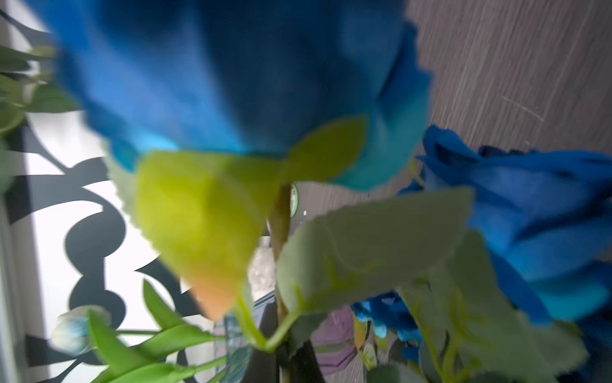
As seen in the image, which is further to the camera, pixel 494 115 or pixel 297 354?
pixel 494 115

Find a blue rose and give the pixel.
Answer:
(232, 76)

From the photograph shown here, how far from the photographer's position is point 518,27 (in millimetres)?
136

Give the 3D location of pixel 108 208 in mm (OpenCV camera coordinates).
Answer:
(-301, 23, 345)

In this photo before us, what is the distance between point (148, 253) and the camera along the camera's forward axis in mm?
391

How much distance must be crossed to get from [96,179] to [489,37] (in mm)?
482

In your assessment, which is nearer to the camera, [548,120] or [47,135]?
[548,120]

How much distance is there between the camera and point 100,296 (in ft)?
1.25

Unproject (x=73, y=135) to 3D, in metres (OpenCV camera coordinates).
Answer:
(-0.312, -0.076, 0.301)

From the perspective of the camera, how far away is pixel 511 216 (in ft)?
0.22

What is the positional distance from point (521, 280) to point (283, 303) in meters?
0.08

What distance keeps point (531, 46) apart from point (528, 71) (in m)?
0.01

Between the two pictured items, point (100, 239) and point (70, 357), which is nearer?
point (100, 239)

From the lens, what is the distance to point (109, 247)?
1.189ft

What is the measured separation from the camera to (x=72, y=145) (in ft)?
1.00

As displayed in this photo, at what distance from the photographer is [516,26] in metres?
0.14

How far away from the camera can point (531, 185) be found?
6.4 centimetres

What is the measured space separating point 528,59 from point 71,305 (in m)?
0.63
